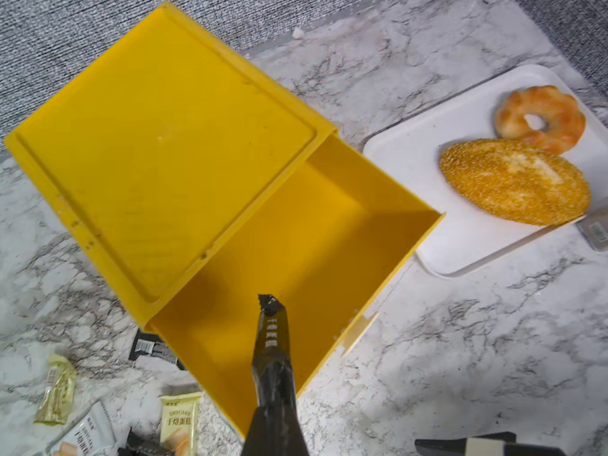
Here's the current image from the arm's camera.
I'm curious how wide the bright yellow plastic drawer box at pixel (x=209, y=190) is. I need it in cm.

The bright yellow plastic drawer box at pixel (x=209, y=190): about 18.1 cm.

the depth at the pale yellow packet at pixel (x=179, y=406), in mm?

Around 372 mm.

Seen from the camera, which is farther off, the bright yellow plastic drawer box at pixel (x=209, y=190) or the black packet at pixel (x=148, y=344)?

The farther one is the black packet.

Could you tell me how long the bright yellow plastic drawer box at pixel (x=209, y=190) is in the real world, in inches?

Around 10.9 in, longest side.

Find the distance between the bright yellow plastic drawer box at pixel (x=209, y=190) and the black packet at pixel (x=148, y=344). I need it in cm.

About 26.0 cm, straight-line.

